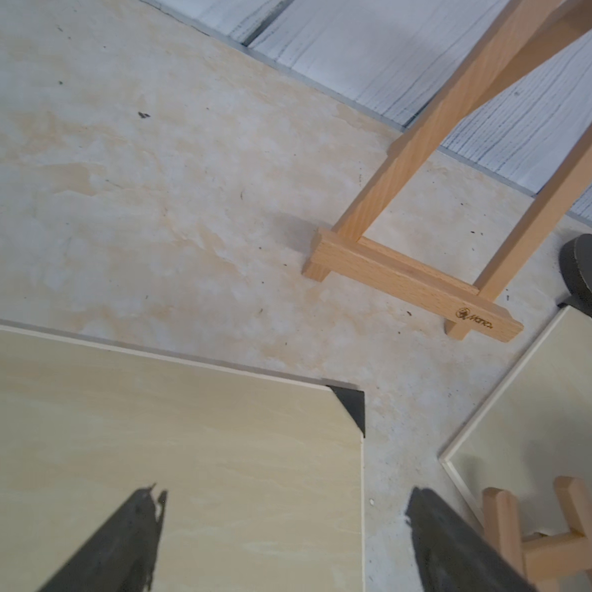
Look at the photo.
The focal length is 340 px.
> How far left or right of the fingertips is the small wooden easel near (539,24) in cm?
14.5 cm right
> What's the remaining forward stroke to the small wooden easel near (539,24) in cm?
17.0 cm
> Would the jaws have to travel up or down in the wrist-cam image to be aimed directly at the small wooden easel near (539,24)?
up
